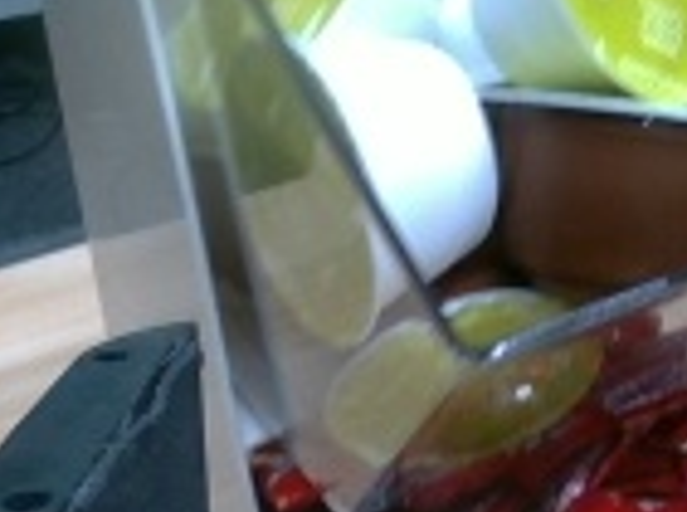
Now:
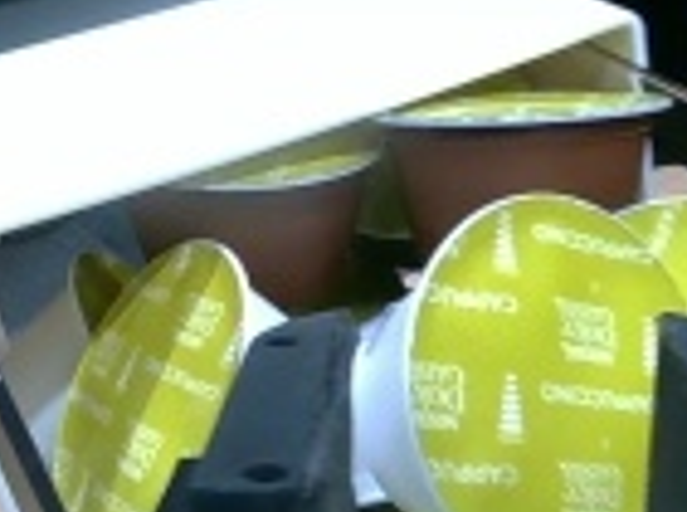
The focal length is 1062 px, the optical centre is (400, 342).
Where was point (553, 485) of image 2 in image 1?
[634, 9]
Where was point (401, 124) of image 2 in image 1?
out of view
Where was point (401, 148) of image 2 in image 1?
out of view
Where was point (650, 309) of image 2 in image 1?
out of view
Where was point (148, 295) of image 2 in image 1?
out of view
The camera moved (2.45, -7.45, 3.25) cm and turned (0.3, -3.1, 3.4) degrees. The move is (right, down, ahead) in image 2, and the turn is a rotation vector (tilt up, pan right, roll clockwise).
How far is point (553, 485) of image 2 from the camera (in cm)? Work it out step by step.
In image 1: (634, 9)
Lens distortion: small
Without the rotation = (634, 9) rotated by (-0.3, 3.1, -3.4) degrees = (674, -4)
Shift in y = -4 − 485 = -489 px
Pixels from centre = -4 − 342 = -346 px
Depth = (focal length × move down − pixels from centre × move ahead) / shift = (1062 × (-7.45) − (-346) × 3.25) / (-489) = (-7911.9 − (-1124.5)) / (-489) = -6787.4 / (-489) = 13.9 cm
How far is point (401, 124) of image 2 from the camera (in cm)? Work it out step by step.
In image 1: out of view, so can't triangulate
Depth ≈ 17.7 cm
